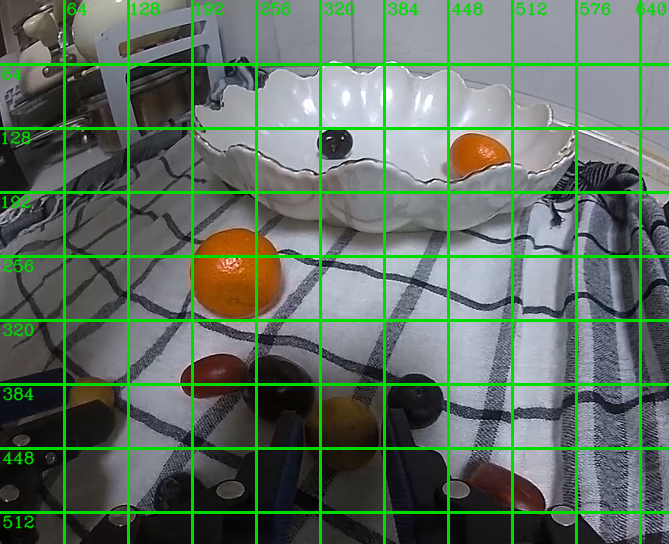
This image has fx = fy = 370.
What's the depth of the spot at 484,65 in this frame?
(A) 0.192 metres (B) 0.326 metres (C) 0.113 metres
B
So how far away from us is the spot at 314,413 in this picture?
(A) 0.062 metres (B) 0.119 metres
B
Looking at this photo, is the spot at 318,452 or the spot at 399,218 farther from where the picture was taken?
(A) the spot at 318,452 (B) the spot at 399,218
B
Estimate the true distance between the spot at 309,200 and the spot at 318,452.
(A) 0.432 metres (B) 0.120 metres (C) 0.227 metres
B
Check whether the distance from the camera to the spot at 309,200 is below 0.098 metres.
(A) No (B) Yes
A
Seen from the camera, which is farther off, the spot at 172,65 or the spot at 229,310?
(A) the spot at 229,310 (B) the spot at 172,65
B
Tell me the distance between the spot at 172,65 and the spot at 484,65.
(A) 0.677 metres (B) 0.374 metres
B
